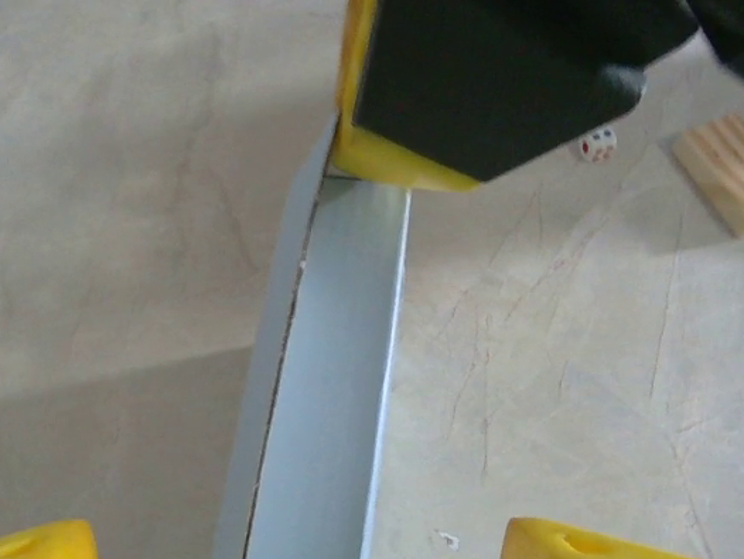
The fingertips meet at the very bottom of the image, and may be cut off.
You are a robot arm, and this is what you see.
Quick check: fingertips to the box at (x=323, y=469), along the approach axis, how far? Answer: The forward offset of the box at (x=323, y=469) from the gripper's fingertips along the tool axis is 29 millimetres.
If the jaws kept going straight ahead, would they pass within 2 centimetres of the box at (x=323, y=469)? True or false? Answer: true
